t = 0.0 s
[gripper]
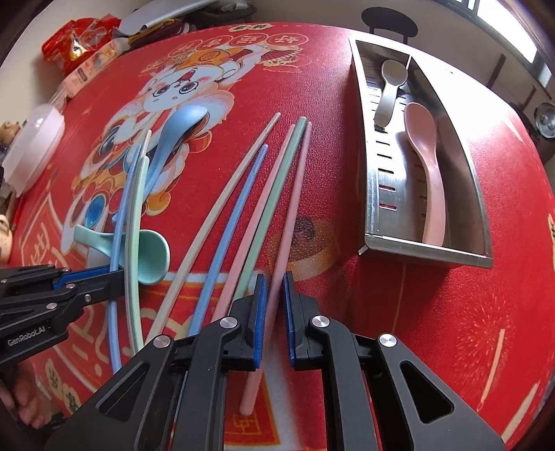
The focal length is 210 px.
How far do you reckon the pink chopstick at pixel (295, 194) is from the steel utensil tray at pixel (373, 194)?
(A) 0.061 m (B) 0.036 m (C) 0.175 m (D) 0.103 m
A
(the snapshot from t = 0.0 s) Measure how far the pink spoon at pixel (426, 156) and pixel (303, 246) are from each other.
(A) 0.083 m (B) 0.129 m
B
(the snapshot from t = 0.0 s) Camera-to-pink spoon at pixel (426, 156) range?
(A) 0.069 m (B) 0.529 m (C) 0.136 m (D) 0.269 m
C
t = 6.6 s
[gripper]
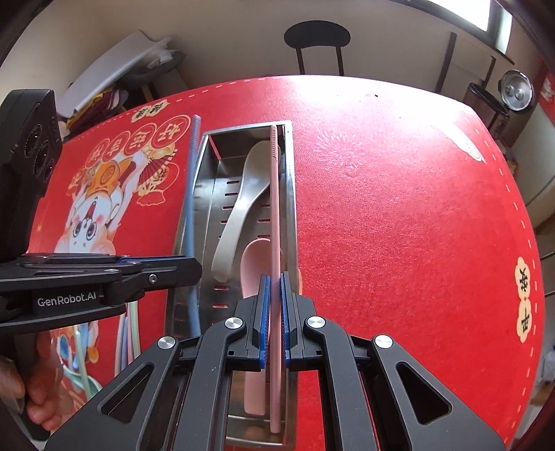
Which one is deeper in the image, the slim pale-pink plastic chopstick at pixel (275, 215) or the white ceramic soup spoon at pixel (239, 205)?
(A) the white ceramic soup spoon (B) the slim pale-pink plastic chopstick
A
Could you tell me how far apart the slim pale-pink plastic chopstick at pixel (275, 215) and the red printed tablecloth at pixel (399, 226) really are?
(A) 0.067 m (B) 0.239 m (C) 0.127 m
C
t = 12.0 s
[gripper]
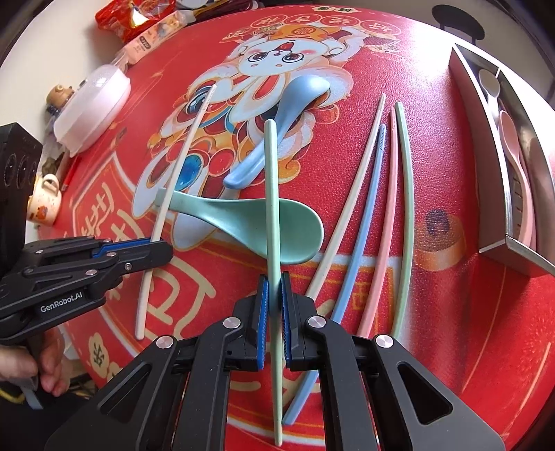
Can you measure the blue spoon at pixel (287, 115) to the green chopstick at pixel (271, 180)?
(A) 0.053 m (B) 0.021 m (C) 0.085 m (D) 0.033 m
C
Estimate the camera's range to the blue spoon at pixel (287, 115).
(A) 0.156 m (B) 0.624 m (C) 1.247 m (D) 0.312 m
A
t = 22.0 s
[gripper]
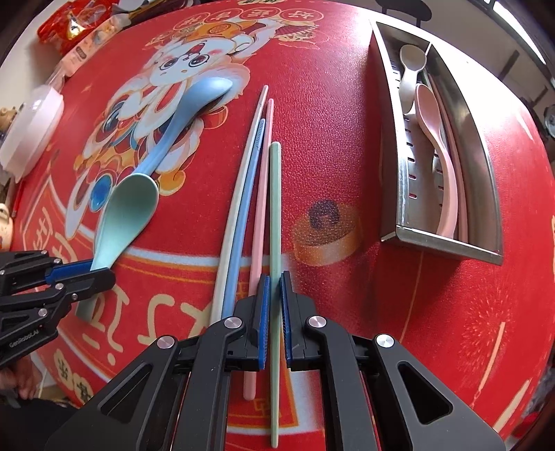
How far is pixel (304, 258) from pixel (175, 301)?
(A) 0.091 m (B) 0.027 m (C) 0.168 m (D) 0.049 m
A
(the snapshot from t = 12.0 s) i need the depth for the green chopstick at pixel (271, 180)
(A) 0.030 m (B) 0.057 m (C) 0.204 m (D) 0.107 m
D
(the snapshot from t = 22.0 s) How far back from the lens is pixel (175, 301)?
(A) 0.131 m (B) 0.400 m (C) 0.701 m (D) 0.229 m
A
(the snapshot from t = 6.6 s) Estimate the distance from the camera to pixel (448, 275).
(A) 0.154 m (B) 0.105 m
A
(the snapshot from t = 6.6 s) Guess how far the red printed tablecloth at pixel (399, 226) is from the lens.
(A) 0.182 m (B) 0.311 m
A
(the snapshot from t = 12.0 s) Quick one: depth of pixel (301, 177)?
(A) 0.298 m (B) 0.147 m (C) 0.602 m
B
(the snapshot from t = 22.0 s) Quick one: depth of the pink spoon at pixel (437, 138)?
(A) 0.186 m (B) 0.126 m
B
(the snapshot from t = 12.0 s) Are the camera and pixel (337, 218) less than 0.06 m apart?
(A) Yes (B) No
B
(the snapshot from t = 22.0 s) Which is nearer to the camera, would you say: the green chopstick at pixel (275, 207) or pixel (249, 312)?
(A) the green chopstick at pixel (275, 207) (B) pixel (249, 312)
B
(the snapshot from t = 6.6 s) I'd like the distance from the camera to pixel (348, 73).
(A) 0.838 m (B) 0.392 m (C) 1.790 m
A
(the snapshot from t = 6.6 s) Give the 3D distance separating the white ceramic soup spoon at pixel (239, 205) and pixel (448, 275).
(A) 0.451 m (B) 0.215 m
B
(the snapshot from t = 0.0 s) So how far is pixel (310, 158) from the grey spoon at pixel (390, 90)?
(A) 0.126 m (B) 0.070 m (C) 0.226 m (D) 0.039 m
A
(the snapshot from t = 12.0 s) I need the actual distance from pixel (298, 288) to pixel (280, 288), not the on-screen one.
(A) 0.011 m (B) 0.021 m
B
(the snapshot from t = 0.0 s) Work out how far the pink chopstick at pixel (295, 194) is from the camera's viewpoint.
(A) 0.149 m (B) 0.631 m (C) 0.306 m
A
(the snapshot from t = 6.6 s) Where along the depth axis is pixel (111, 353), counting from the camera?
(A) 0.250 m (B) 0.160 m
B
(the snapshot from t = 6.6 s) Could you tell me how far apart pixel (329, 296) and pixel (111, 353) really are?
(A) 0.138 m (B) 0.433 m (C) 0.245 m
C
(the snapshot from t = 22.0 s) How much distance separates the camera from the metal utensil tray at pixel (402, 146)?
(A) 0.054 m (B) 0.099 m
B
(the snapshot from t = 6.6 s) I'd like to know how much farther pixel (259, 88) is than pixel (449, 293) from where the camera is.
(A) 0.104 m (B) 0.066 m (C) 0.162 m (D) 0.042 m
C
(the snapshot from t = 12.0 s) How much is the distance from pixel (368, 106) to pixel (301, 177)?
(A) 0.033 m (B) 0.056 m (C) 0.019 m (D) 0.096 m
D
